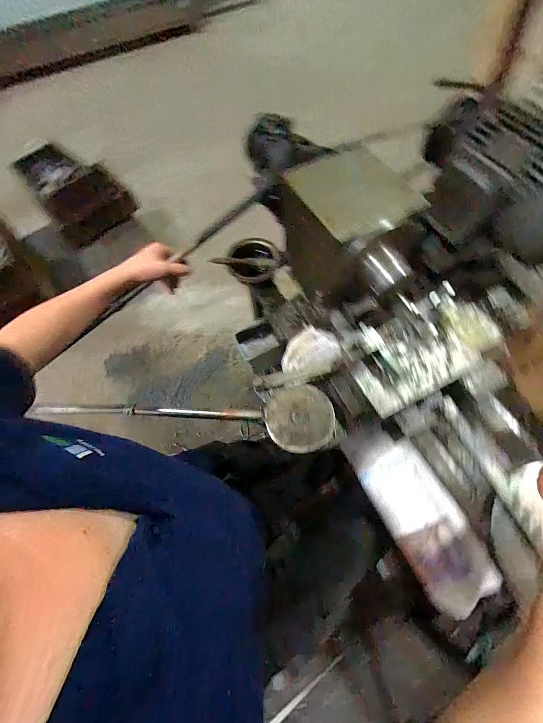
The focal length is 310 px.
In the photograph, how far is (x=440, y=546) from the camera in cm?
48.8

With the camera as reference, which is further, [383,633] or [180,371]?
[180,371]

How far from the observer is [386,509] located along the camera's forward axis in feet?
1.775

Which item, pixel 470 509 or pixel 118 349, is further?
pixel 118 349

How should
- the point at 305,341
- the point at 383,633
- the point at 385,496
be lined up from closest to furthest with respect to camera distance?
the point at 385,496 < the point at 305,341 < the point at 383,633

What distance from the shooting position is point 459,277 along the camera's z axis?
69.5 cm

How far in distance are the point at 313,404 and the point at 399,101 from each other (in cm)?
62.9

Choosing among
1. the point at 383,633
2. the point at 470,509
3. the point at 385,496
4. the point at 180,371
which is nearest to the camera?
the point at 470,509

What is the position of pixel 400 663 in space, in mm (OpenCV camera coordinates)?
(387, 907, 926)

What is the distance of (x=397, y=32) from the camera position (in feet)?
1.595

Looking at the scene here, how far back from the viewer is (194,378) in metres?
1.522

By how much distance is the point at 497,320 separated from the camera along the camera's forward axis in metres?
0.548

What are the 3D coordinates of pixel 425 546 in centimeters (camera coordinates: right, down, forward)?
(24.9, 29.9, 49.8)

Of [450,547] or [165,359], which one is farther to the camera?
[165,359]

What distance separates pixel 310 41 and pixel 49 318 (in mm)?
518

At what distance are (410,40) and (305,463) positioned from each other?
2.661 ft

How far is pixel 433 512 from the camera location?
506 mm

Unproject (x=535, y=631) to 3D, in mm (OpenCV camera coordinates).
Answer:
(198, 203, 231)

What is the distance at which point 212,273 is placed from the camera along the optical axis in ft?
5.197

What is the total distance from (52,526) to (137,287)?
0.425 meters

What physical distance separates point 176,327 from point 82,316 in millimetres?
1083

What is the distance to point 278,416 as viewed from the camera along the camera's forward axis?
460 mm

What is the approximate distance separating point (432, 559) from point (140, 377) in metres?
1.399
